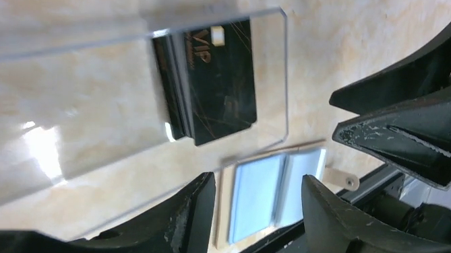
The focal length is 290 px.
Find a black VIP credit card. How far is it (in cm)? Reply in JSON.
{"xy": [204, 60], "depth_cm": 19.3}
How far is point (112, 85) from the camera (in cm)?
19.2
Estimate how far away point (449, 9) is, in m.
0.473
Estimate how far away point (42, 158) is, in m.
0.181
